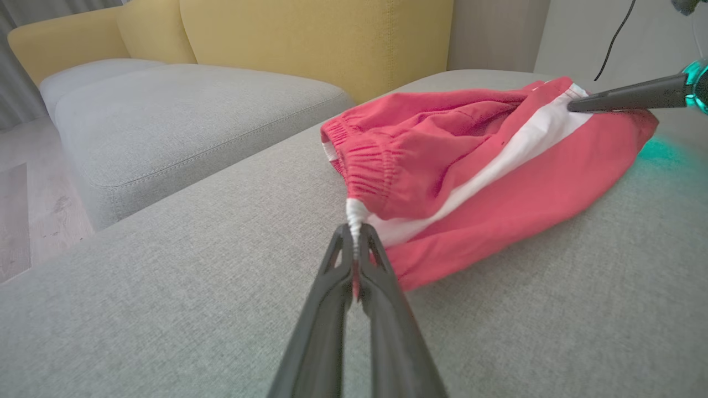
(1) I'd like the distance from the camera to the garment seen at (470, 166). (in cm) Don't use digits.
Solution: Seventeen centimetres.
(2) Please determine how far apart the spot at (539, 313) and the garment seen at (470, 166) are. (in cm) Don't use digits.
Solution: Nine centimetres.
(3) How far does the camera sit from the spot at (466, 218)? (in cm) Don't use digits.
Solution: Fifteen centimetres.
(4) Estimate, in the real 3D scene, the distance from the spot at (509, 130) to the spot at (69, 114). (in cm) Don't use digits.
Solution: One hundred five centimetres.
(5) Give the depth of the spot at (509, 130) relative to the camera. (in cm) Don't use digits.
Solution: Twenty centimetres.
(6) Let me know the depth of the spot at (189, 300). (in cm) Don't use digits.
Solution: Fifteen centimetres.
